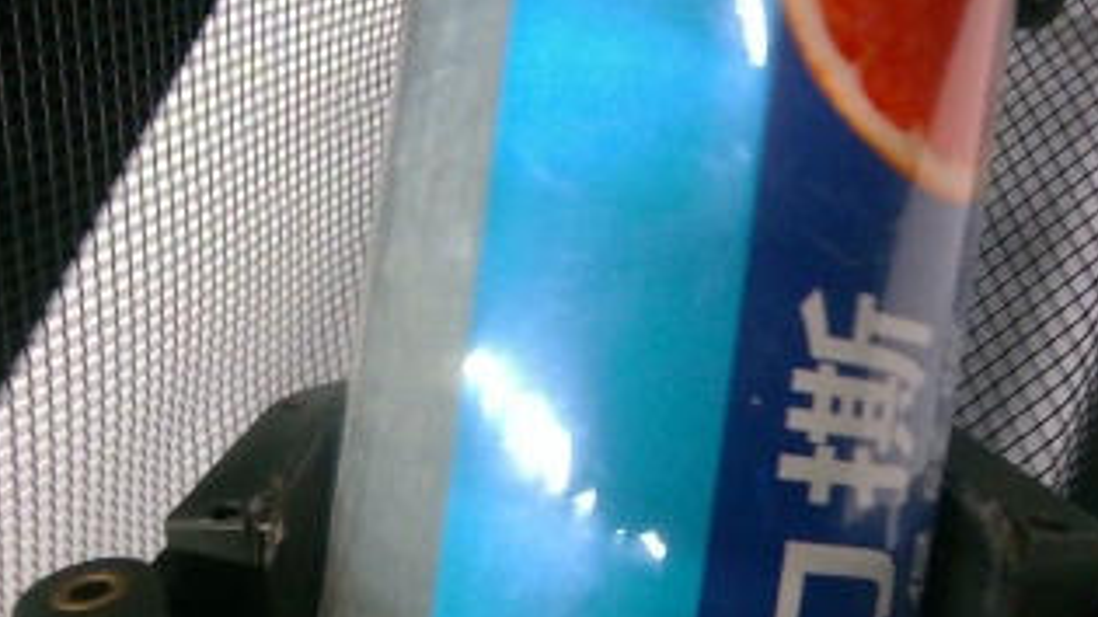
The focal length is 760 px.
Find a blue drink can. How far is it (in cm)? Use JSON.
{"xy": [688, 385], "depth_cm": 5.5}
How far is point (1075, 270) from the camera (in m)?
0.148
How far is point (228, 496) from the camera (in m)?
0.070
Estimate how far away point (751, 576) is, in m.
0.058
